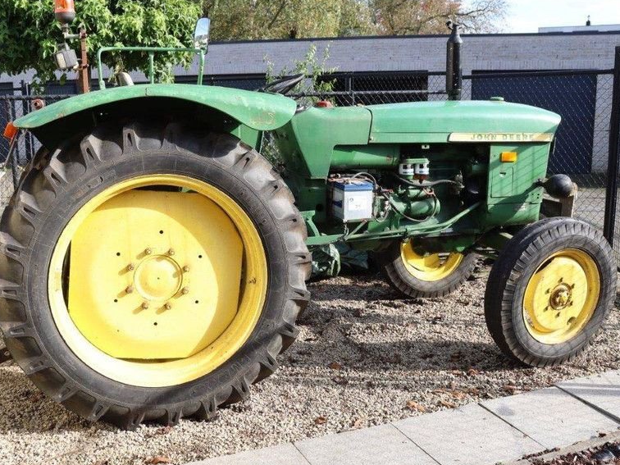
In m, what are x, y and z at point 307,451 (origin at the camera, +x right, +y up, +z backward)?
(-0.01, -0.87, -2.72)

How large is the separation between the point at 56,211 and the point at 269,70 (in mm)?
5874

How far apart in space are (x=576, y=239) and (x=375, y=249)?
114 centimetres

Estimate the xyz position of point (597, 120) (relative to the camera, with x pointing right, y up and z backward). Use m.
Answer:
(6.06, 2.38, -14.71)

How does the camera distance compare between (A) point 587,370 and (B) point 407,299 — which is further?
(B) point 407,299

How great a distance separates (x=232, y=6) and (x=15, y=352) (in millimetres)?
17330

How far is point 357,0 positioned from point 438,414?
71.3ft

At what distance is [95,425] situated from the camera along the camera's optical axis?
9.63 ft

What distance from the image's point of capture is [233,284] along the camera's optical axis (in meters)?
3.10

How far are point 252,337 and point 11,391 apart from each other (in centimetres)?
125

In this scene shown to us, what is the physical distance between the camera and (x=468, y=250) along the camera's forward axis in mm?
4423

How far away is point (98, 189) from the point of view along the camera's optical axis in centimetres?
269

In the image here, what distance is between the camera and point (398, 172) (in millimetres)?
3865

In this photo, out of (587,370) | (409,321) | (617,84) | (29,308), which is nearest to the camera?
(29,308)

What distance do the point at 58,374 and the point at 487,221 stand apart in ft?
8.57

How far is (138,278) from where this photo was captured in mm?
2963

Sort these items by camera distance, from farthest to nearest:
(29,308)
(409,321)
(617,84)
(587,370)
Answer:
(617,84)
(409,321)
(587,370)
(29,308)

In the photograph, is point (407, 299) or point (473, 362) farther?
point (407, 299)

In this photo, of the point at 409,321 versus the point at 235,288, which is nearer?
the point at 235,288

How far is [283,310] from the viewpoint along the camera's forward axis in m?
2.98

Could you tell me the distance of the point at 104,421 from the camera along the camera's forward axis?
287 centimetres

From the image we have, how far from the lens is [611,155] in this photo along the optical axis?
5.36 metres

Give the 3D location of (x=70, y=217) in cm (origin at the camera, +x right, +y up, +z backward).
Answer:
(-95, 6, -268)
